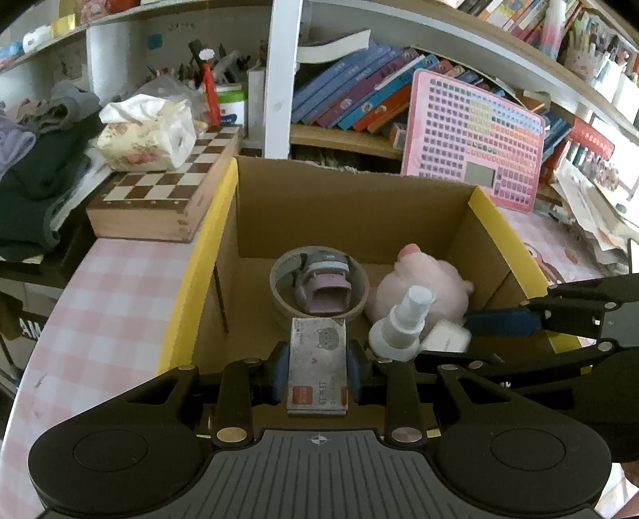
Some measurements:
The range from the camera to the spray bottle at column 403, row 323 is 15.7 cm.
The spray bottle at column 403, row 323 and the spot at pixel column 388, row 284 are 7.4 cm apart.
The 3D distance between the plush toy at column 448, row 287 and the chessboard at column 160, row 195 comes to 31.3 cm.
